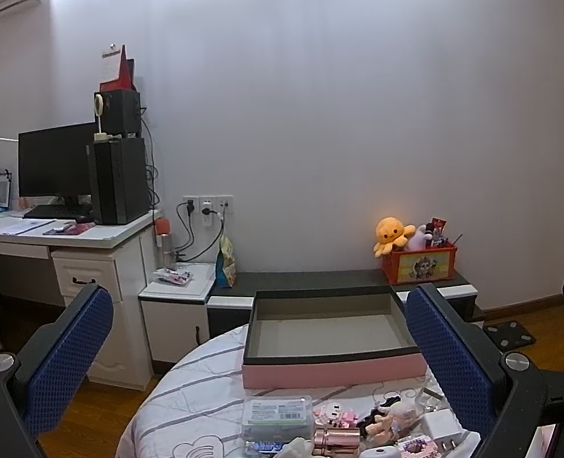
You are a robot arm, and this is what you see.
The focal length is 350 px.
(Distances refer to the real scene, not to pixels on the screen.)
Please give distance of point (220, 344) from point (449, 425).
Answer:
The 3D distance between point (220, 344) and point (449, 425) comes to 0.397 m.
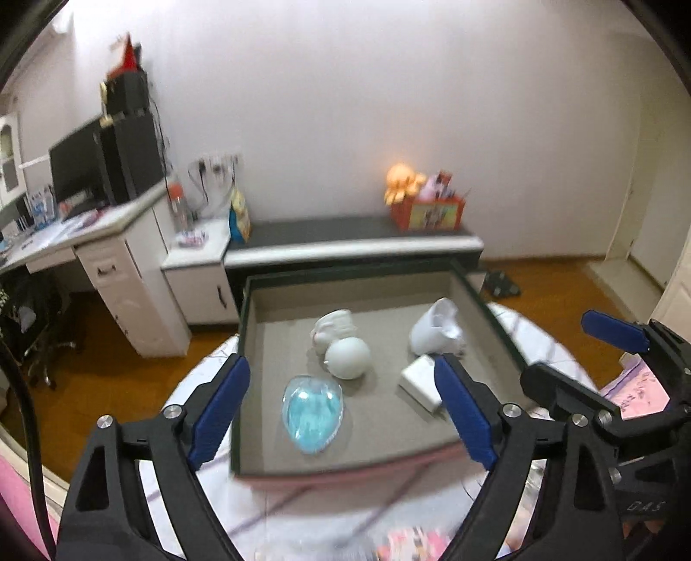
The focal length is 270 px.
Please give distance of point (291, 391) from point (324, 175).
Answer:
The 3D distance between point (291, 391) and point (324, 175) comes to 1.117 m.
